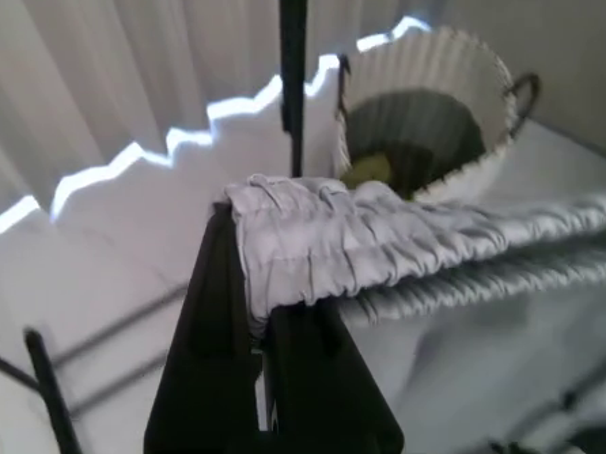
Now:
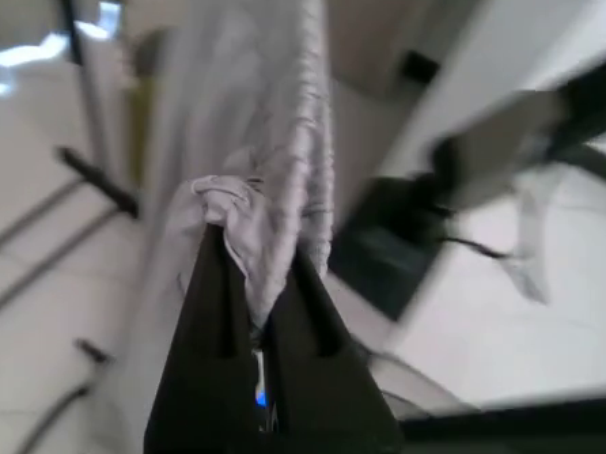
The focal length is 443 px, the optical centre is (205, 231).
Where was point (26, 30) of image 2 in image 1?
[243, 80]
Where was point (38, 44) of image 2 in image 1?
[252, 96]
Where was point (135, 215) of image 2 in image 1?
hidden
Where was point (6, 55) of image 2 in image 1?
[217, 106]
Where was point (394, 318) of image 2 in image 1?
out of view
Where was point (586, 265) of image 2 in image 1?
out of view
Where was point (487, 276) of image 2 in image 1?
out of view
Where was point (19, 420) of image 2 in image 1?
out of view
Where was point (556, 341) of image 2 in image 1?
out of view
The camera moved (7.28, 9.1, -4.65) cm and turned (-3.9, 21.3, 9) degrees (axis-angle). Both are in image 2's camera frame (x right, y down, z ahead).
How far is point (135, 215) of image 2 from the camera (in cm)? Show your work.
Match in image 1: hidden, so can't triangulate
Estimated depth ≈ 119.2 cm
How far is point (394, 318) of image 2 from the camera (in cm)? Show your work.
Match in image 1: out of view, so can't triangulate
Estimated depth ≈ 59.1 cm
